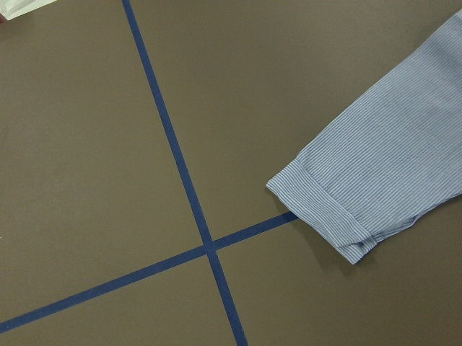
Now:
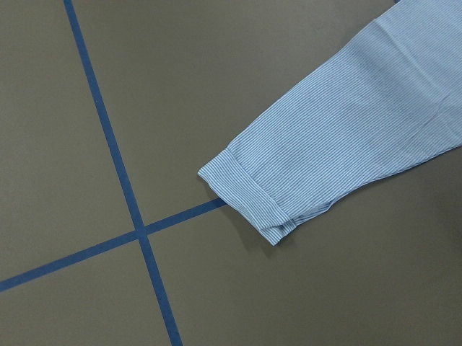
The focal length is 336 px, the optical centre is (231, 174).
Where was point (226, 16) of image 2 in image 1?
[290, 20]
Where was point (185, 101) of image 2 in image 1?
[250, 110]
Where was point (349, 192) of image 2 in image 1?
[435, 204]
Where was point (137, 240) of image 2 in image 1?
[206, 255]
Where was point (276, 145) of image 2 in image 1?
[351, 155]
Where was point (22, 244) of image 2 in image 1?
[92, 257]
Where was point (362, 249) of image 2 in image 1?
[453, 269]
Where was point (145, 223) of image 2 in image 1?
[213, 238]
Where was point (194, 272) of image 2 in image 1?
[266, 290]
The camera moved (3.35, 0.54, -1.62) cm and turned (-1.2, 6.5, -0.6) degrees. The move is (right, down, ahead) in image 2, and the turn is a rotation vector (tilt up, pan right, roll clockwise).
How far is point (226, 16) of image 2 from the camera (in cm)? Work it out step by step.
Match in image 1: (290, 20)
Lens distortion: small
Without the rotation = (290, 20) rotated by (1.2, -6.5, 0.6) degrees = (253, 14)
Disparity in x = 253 − 226 = 27 px
Pixels from centre = 253 − 231 = 22 px
Depth = (focal length × move right − pixels from centre × move ahead) / disparity = (336 × 3.35 − 22 × (-1.62)) / 27 = (1125.6 − (-35.64)) / 27 = 1161.24 / 27 = 43.0 cm
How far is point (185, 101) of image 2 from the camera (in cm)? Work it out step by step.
Match in image 1: (250, 110)
Lens distortion: small
Without the rotation = (250, 110) rotated by (1.2, -6.5, 0.6) degrees = (213, 103)
Disparity in x = 213 − 185 = 28 px
Pixels from centre = 213 − 231 = -18 px
Depth = (focal length × move right − pixels from centre × move ahead) / disparity = (336 × 3.35 − (-18) × (-1.62)) / 28 = (1125.6 − 29.16) / 28 = 1096.44 / 28 = 39.2 cm
